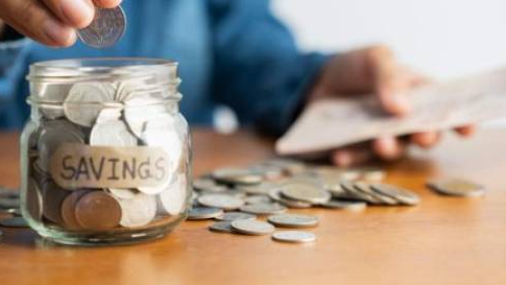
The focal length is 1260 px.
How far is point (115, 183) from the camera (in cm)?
58.4
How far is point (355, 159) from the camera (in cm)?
87.6
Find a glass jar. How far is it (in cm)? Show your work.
Pixel: (104, 150)
Edge pixels: (100, 242), (111, 58)
Apparent size = √((111 - 100)² + (242 - 58)²) = 184 px
Real size ≈ 8.7 cm
Distance = focal length · real size / apparent size = 1260 · 8.7 / 184 = 59.6 cm
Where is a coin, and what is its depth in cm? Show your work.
Pixel: (457, 187)
Edge pixels: (428, 184), (483, 190)
Apparent size = √((483 - 428)² + (190 - 184)²) = 55 px
Real size ≈ 3.3 cm
Distance = focal length · real size / apparent size = 1260 · 3.3 / 55 = 75.6 cm
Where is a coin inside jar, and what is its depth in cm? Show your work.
Pixel: (97, 211)
Edge pixels: (75, 209), (120, 213)
Apparent size = √((120 - 75)² + (213 - 209)²) = 45 px
Real size ≈ 2.1 cm
Distance = focal length · real size / apparent size = 1260 · 2.1 / 45 = 58.8 cm
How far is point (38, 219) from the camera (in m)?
0.60
